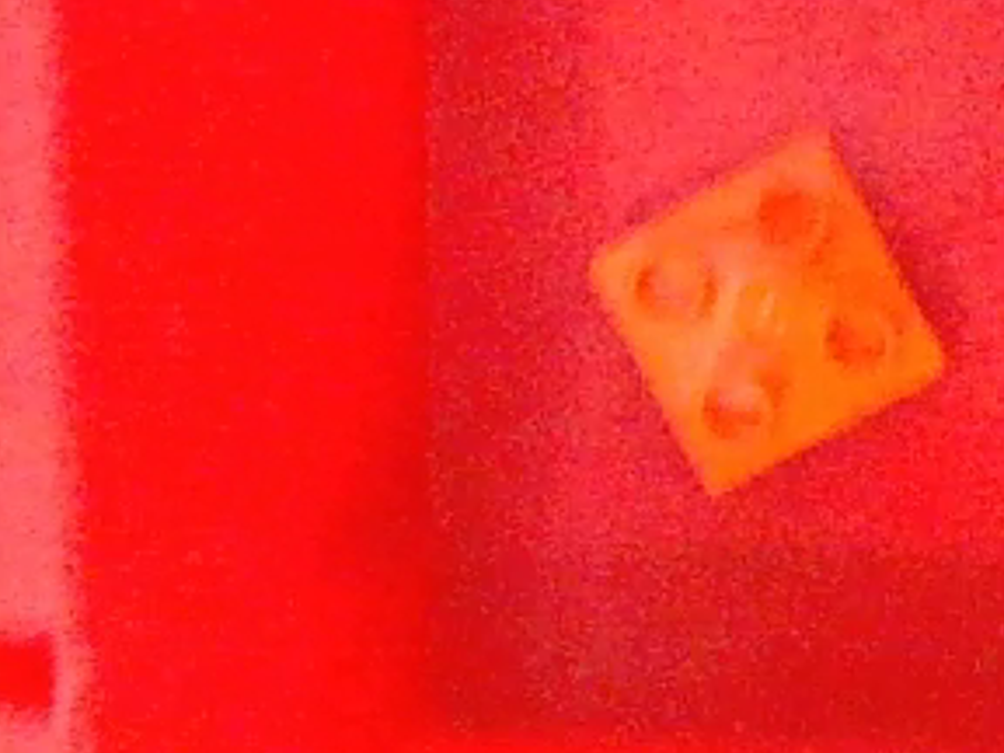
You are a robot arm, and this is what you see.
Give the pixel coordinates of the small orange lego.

x=765, y=312

